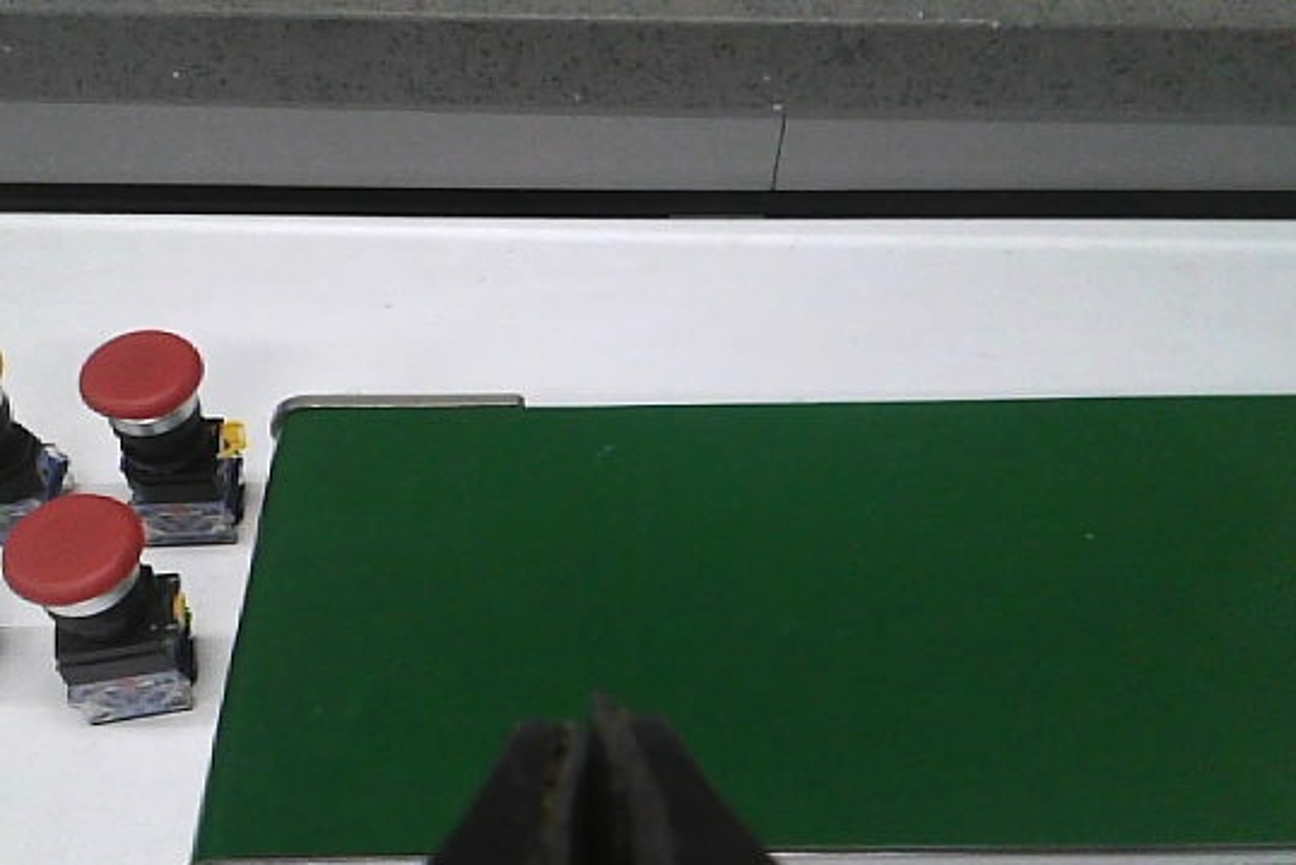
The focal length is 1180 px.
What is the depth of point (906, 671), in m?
0.313
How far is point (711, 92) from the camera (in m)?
0.493
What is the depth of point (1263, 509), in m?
0.348
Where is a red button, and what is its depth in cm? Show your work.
Pixel: (140, 374)
Opposite edges: (80, 375), (201, 375)
Apparent span = 201 − 80 = 121 px
Physical span ≈ 3.7 cm
Depth = focal length × physical span ÷ apparent span = 1180 × 3.7 ÷ 121 = 36.1 cm
